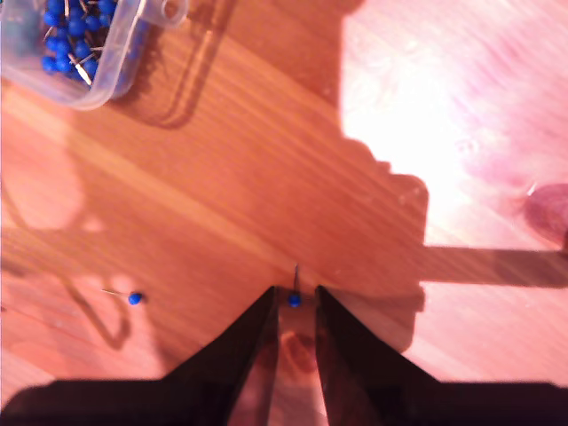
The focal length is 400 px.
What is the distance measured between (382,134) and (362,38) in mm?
25

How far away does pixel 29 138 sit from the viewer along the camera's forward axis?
0.399 ft

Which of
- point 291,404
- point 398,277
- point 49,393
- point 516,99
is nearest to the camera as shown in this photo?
point 49,393

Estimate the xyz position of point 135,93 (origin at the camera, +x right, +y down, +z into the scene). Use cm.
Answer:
(-4.4, -3.4, 11.5)

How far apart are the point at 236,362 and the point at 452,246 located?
7.4 cm

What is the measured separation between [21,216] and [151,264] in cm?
4.4

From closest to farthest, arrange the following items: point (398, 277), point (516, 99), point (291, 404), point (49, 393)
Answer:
point (49, 393) → point (516, 99) → point (398, 277) → point (291, 404)

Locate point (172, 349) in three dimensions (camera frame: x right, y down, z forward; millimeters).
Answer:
(-42, 48, 143)

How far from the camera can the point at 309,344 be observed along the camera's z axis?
0.453 feet

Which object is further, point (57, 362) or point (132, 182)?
point (57, 362)

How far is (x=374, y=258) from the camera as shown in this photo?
0.12 meters

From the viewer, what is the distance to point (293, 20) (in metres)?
0.10

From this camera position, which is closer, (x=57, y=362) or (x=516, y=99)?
(x=516, y=99)

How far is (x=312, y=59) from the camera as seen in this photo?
10.7 centimetres

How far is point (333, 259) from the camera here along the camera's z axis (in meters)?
0.13

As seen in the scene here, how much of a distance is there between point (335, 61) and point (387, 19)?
0.02m

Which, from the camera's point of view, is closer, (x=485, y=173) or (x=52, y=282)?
(x=485, y=173)

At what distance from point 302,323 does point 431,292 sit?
0.04 metres

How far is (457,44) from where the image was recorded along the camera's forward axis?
0.10 m

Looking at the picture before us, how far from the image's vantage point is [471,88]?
106mm

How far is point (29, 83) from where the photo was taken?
0.10 meters

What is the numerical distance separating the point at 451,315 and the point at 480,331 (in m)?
0.01

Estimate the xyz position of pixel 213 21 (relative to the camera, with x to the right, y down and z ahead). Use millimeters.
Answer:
(-20, -51, 106)
